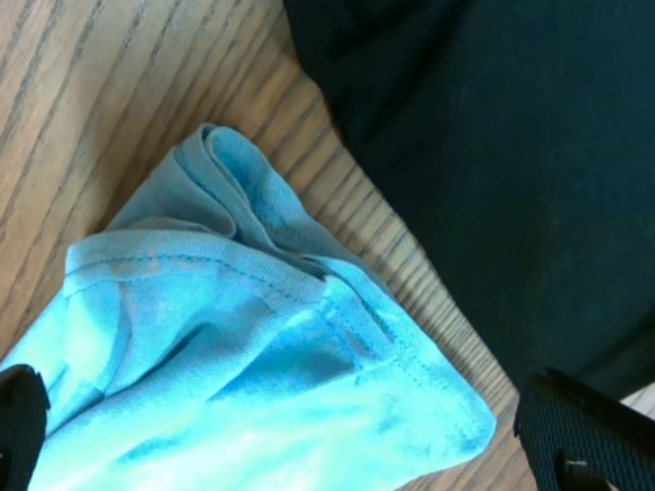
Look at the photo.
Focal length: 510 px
[request] How far is the black garment at [544, 63] from the end effector fingertips, in inches?
[reply] Approximately 5.6 inches.
